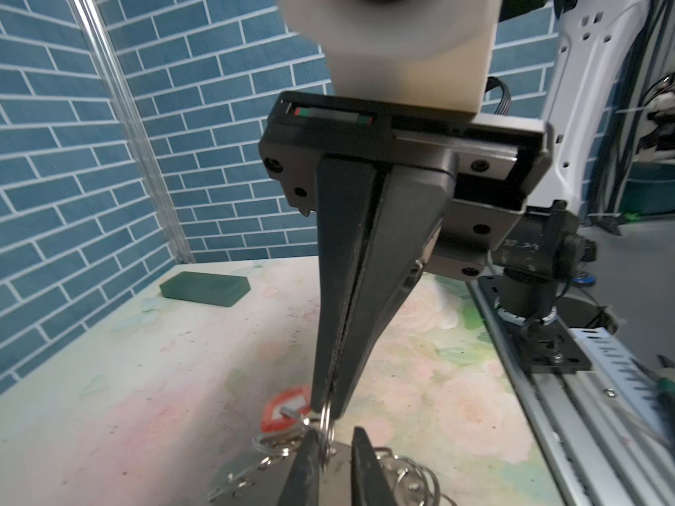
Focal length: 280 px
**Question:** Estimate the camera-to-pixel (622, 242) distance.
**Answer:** Approx. 544 mm

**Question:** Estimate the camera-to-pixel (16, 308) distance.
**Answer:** Approx. 446 mm

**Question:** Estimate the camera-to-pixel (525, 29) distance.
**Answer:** Approx. 521 mm

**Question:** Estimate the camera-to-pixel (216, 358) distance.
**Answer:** Approx. 408 mm

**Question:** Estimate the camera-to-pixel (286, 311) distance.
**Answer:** Approx. 492 mm

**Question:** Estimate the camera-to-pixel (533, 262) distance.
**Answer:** Approx. 320 mm

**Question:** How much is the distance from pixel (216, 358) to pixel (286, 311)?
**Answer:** Approx. 131 mm

